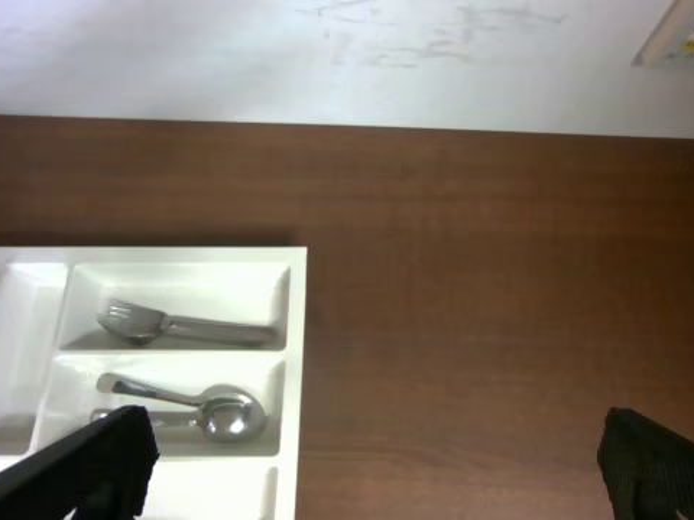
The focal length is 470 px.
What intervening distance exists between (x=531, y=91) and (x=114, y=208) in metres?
0.543

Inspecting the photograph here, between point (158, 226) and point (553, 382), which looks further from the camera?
point (158, 226)

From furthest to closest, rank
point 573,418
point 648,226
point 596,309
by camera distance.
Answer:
point 648,226 > point 596,309 > point 573,418

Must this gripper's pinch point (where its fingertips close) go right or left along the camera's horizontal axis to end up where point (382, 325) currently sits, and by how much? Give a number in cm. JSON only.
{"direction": "right", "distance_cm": 3.7}

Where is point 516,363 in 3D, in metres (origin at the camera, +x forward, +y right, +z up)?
(0.522, 0.193, -0.117)

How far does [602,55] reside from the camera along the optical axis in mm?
500

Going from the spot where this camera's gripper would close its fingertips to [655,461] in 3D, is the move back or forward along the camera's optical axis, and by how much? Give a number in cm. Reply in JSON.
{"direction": "back", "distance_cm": 2.1}

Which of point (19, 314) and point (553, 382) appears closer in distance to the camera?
point (553, 382)

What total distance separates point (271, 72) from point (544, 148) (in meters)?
0.369

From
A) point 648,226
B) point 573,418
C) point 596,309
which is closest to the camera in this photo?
point 573,418

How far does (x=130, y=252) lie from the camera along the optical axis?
0.534m

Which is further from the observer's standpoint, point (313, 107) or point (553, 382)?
point (313, 107)

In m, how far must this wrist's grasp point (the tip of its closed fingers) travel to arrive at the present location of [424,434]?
0.440

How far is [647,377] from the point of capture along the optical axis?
1.673 feet

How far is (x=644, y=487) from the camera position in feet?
0.254

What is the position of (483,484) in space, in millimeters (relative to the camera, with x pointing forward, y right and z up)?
(480, 143, -234)

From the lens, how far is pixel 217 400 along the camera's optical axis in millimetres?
512

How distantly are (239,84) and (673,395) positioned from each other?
62.5 centimetres

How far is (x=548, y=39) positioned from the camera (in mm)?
485

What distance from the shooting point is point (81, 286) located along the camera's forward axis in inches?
21.15

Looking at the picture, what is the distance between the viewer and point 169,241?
1.951 ft

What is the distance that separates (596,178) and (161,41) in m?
0.558

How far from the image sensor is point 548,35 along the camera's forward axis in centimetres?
48.1

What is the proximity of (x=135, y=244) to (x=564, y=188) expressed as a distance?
0.552m

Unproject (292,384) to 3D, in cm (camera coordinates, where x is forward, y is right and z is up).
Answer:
(47.3, -5.3, -12.5)

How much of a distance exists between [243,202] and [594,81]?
1.488 feet

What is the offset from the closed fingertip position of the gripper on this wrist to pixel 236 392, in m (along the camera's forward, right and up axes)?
(0.421, -0.124, -0.109)
